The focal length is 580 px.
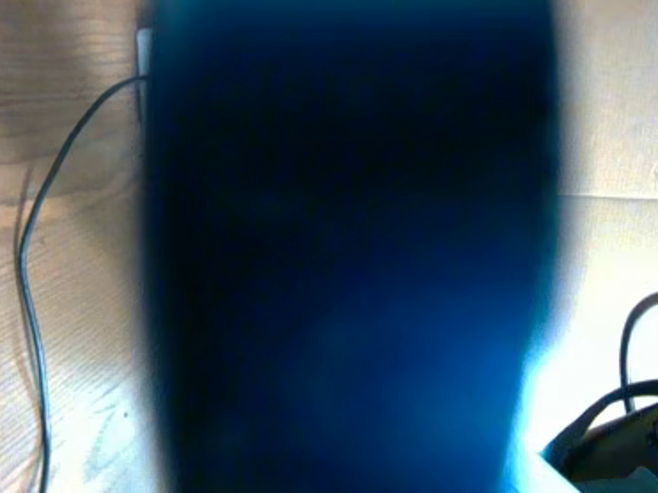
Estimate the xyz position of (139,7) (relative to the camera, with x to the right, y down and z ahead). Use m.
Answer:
(-0.165, -0.207, 0.497)

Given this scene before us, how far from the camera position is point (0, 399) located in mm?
353

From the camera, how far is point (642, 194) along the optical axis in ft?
2.82

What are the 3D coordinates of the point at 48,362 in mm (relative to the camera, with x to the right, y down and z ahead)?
(-200, 83, 400)

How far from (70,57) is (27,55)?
0.152 feet

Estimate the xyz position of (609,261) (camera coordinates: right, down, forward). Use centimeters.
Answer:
(42.5, 2.3, 88.9)

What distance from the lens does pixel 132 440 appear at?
1.741 feet

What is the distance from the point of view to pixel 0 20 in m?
0.34

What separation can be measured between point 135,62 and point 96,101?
0.07 metres

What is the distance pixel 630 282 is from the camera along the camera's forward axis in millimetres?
890

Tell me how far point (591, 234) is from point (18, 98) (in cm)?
79.8

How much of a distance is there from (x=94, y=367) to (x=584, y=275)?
73.4cm

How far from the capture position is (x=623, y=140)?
84.9 centimetres

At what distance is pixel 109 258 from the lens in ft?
1.55

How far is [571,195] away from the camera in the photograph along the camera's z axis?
87.9 centimetres

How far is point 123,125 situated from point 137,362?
8.54 inches

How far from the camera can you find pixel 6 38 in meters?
0.34

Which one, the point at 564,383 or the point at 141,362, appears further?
the point at 564,383

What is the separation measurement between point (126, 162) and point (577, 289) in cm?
71.0
